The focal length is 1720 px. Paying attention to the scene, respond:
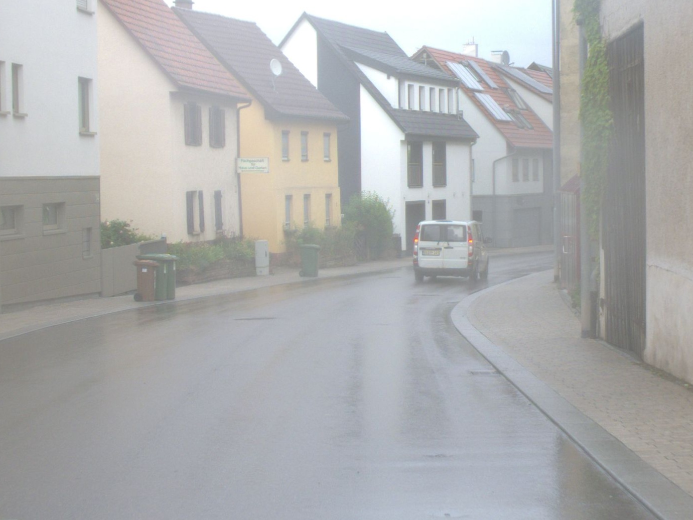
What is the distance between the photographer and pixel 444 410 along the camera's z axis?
1501cm

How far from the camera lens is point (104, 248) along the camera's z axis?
40.6 meters

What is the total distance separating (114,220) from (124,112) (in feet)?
33.7

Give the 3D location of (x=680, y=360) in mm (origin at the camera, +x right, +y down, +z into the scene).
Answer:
(3498, 1049, 18004)

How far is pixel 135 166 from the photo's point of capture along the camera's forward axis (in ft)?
167

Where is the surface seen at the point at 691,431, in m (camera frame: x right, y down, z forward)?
(2.59, 1.29, 12.93)

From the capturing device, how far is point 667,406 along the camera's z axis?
1460cm

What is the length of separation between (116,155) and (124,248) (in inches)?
92.8

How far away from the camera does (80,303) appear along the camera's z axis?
36.0m

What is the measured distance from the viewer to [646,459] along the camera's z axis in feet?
38.1

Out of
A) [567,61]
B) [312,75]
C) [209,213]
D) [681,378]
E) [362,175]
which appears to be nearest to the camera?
[681,378]

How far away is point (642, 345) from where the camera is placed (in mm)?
21092

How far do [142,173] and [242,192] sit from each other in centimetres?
640

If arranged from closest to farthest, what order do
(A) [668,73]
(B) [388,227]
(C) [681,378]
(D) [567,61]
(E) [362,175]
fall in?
1. (C) [681,378]
2. (A) [668,73]
3. (D) [567,61]
4. (B) [388,227]
5. (E) [362,175]

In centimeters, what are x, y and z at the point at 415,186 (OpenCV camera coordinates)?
(313, -333, 7834)

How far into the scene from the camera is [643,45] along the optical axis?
789 inches

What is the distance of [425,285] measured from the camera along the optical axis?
50.3m

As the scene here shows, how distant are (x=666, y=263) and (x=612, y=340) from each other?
4.31m

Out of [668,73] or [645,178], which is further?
[645,178]

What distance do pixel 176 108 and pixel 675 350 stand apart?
3378 cm

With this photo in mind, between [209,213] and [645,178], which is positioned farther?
[209,213]

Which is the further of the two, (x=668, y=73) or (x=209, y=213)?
(x=209, y=213)

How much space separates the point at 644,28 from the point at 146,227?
3111 cm
